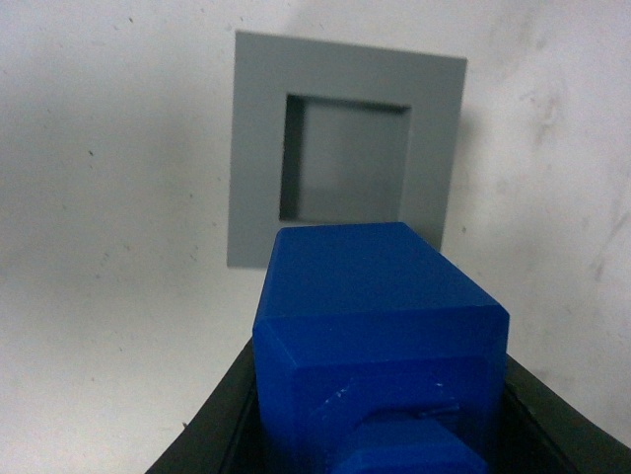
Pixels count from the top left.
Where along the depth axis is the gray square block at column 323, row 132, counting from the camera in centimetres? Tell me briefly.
17 cm from the camera.
